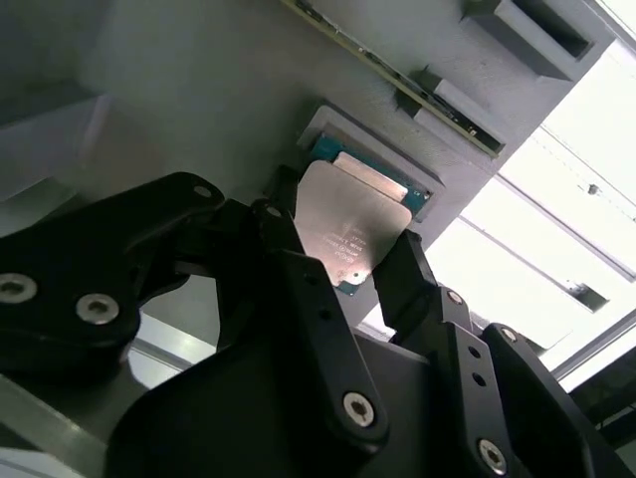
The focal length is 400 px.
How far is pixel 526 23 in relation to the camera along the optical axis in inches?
4.40

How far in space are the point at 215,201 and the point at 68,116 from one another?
67 mm

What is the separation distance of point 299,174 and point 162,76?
0.202 feet

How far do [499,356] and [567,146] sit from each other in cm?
10.3

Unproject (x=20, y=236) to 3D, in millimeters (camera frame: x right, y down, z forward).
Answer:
(-51, 0, 67)

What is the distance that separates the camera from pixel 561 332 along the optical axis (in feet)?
0.672

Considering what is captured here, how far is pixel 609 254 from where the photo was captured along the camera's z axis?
7.24 inches

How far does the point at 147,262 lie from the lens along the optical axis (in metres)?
0.091

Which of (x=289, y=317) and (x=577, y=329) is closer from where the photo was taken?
(x=289, y=317)

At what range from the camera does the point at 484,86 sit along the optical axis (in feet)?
0.464

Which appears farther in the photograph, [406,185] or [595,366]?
[595,366]

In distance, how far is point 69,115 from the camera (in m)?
0.128

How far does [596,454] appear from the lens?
7.9 centimetres

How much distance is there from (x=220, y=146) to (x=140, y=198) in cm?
6.8

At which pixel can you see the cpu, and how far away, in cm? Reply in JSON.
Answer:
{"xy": [353, 227], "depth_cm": 14.3}

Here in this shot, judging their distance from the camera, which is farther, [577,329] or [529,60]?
[577,329]

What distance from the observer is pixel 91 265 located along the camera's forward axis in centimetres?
6.9

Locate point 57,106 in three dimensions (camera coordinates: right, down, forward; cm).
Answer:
(-8.2, -4.2, 12.2)
